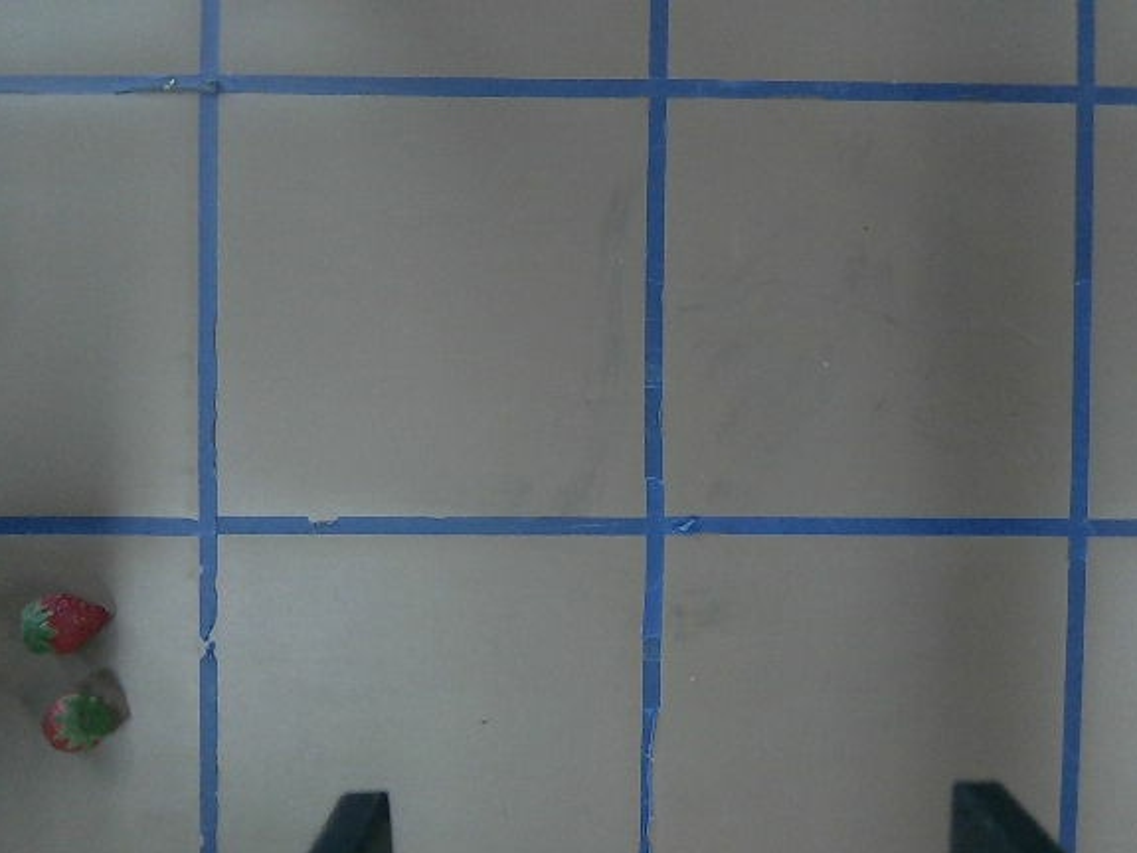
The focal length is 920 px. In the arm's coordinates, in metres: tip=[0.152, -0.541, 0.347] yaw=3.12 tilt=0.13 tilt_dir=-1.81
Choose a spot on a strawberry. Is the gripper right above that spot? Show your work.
Strawberry: at (60, 622)
Where the gripper would land: (607, 600)
Offset right in the picture ≈ -0.285 m
Offset up in the picture ≈ -0.003 m
Picture right, in the arm's axes = (cos(yaw), sin(yaw)) = (cos(3.12), sin(3.12)) = (-1.000, 0.022)
Picture up, in the arm's axes = (-sin(yaw), cos(yaw)) = (-0.022, -1.000)
Move = offset right * picture right + offset up * picture up = -0.285 * (-1.000, 0.022) + (-0.003) * (-0.022, -1.000) = (0.285, -0.003) m
Goal = tip + move = (0.152, -0.541) + (0.285, -0.003) = (0.437, -0.544) m
Distance to move = sqrt(0.285^2 + (-0.003)^2) = 0.285 m
Lined up (within 0.02 m)? 0.285 >= 0.02, so no
